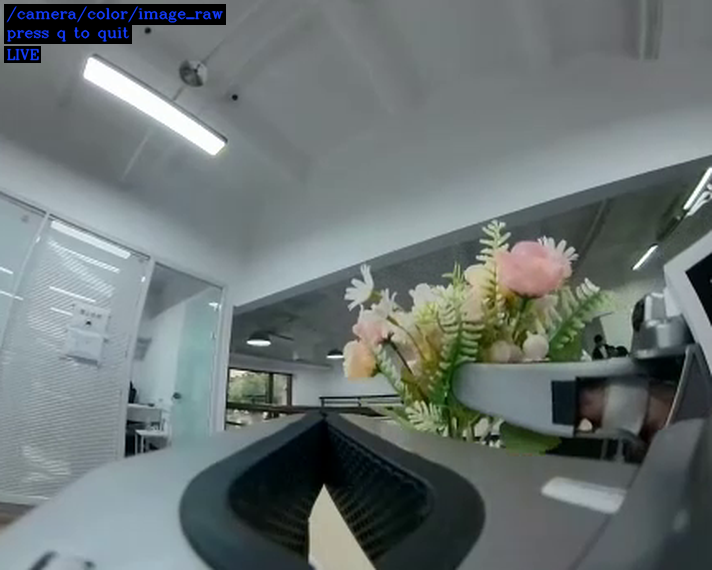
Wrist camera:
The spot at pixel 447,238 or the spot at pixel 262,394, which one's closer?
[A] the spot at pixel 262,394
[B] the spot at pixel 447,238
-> B
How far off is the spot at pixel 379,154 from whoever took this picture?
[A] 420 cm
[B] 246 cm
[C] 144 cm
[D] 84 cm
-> B
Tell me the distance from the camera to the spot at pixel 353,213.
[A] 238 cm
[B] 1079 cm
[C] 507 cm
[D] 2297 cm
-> A
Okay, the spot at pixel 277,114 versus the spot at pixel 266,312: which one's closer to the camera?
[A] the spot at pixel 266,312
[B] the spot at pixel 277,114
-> B
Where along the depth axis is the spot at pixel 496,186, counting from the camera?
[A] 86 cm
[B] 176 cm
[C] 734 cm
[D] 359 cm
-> B
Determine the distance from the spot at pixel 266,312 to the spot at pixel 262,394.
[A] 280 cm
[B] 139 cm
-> A
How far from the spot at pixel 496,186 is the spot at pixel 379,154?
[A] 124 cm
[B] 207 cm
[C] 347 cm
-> A
